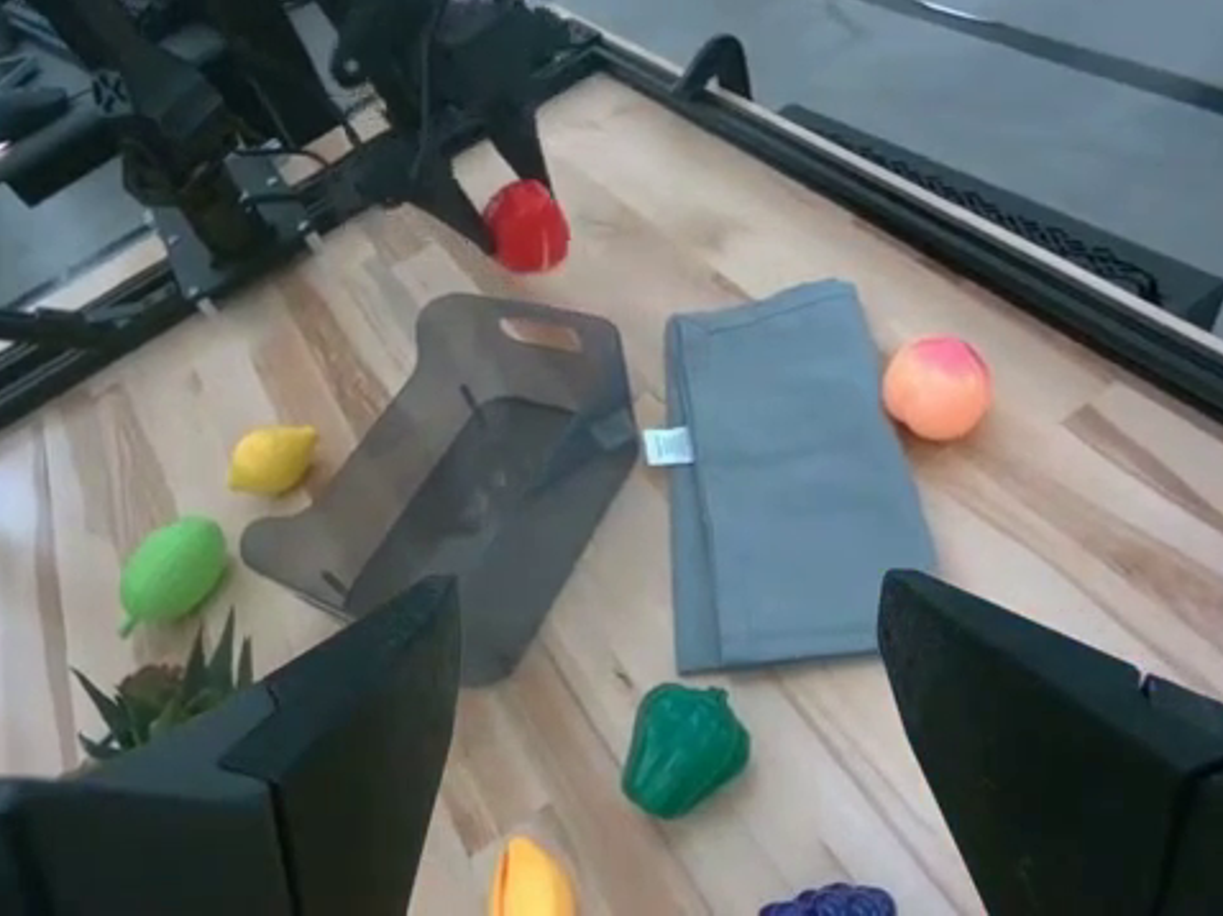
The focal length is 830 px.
Input: How wide must the gripper open to fit around the pink-orange peach at (935,382)?
Output: about 5.2 centimetres
Input: Which is farther out, the yellow lemon at (275,446) or the pink-orange peach at (935,382)?
Output: the yellow lemon
Input: How much jaw opening does the yellow lemon at (275,446) require?
Output: about 4.6 centimetres
Input: I'm wondering whether the grey-blue cloth at (799,520) is less wide than 7 centimetres. Return a boolean.
Output: false
Input: how far apart the grey-blue cloth at (799,520) and the yellow lemon at (275,446)
Output: about 32.7 centimetres
